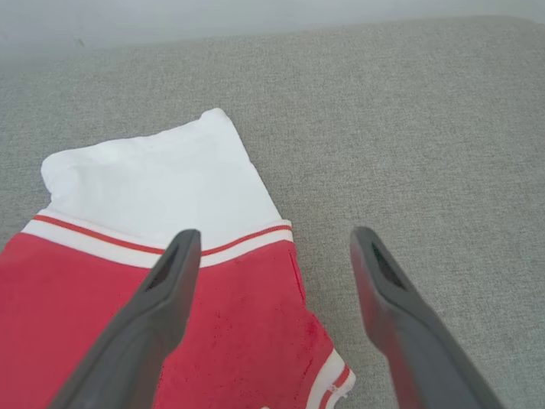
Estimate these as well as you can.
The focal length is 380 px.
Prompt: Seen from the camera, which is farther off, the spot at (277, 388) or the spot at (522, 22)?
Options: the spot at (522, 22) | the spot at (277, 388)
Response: the spot at (522, 22)

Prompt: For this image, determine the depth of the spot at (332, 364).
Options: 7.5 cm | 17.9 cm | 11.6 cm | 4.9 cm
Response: 17.9 cm

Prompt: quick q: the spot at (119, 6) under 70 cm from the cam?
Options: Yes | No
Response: Yes

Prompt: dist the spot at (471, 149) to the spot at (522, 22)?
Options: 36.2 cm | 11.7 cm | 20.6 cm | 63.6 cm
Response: 20.6 cm

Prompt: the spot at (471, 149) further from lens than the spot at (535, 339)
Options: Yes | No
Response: Yes

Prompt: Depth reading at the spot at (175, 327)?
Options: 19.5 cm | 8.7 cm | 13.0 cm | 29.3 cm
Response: 8.7 cm

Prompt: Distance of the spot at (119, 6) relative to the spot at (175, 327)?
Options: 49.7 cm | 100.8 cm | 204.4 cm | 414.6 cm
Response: 49.7 cm

